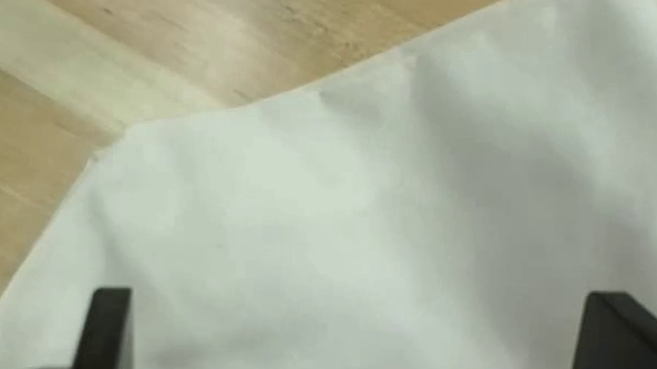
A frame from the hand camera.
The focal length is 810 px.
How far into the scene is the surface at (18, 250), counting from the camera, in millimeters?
217 millimeters
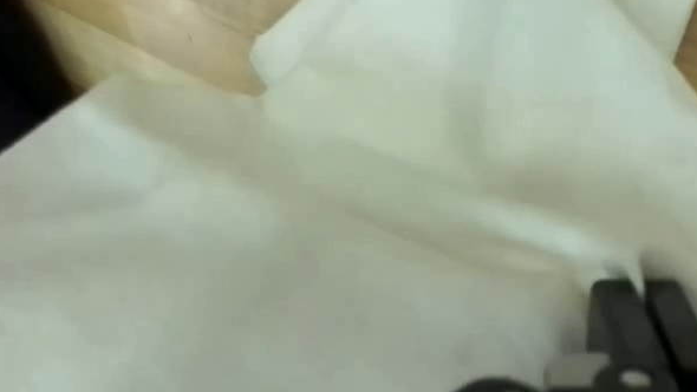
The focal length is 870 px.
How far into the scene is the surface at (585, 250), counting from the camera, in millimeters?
173 millimeters
